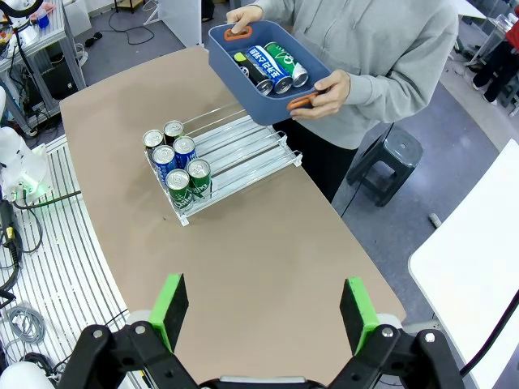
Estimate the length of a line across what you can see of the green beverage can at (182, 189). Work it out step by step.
Physical size ≈ 4.7 cm
Opposite edges: (169, 191), (190, 188)
Size in pixels = sqrt((190 - 169)^2 + (191 - 188)^2) = 21 px
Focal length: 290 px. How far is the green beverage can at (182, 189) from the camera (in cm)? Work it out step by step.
Depth = focal length * physical size / size in pixels = 290 * 4.7 / 21 = 64.9 cm
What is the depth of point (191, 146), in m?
0.66
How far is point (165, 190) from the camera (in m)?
0.75
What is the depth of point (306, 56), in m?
0.64
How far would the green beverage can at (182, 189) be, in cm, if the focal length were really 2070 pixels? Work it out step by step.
Depth = focal length * physical size / size in pixels = 2070 * 4.7 / 21 = 463.3 cm
